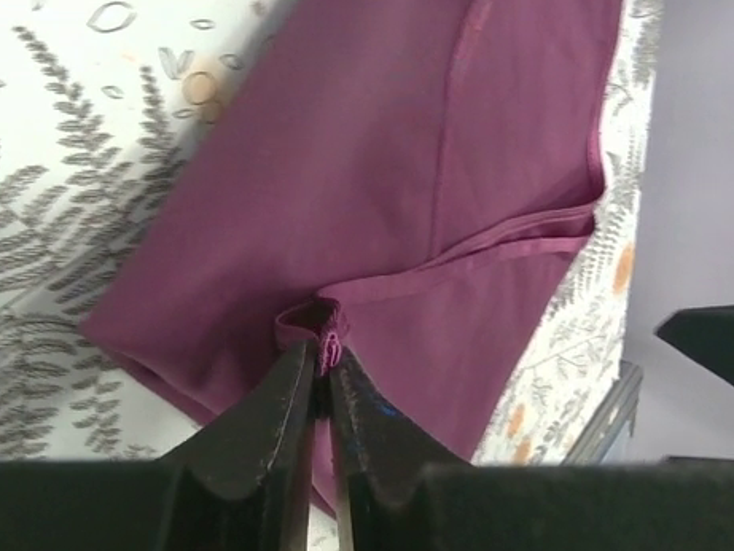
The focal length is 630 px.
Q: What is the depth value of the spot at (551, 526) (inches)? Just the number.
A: 1.3
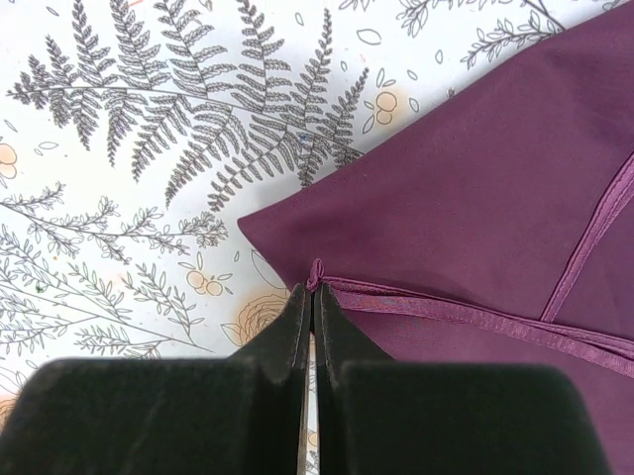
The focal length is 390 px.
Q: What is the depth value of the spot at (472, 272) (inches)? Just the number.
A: 7.5
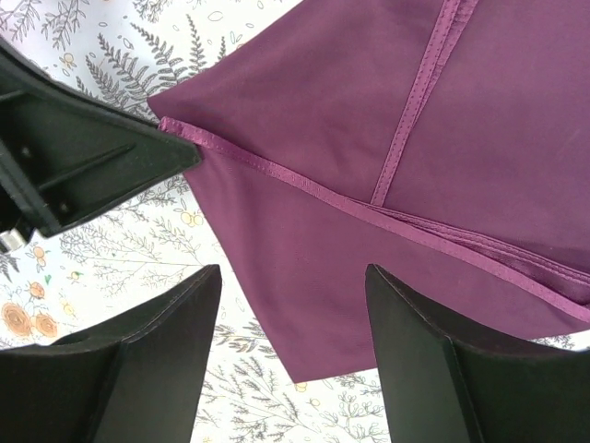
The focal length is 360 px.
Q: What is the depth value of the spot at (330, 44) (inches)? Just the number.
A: 8.0
